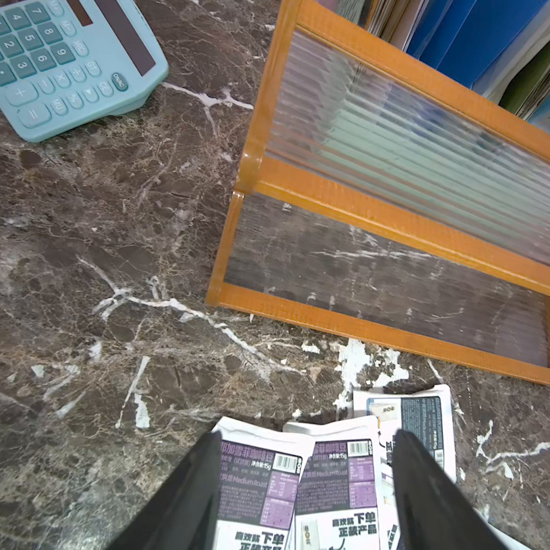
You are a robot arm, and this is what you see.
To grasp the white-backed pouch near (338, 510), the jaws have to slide right.
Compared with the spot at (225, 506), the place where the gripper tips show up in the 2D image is higher.
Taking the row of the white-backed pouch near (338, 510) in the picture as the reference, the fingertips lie above it.
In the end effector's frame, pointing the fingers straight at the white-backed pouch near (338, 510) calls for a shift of 28 millimetres to the right and 225 millimetres down.
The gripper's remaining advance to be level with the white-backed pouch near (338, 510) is 100 millimetres.
